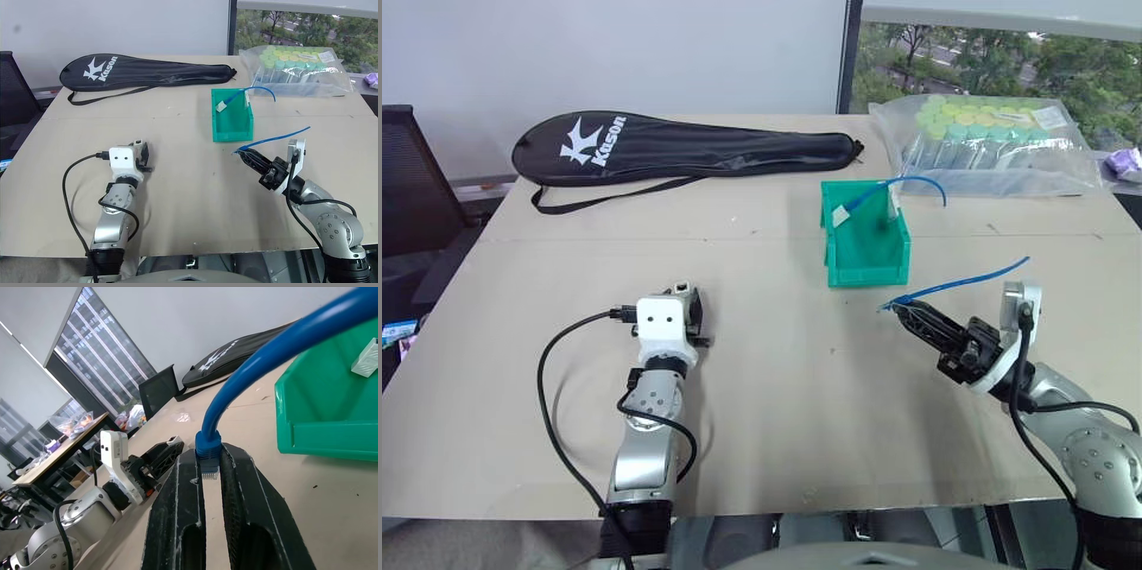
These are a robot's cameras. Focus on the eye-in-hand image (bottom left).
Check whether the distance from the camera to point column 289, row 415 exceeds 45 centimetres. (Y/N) N.
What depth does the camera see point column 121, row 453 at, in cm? 30.5 centimetres.
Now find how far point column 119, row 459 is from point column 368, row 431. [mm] 260 millimetres.
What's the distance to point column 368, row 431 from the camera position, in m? 0.140 metres.
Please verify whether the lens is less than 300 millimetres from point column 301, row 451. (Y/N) Y.
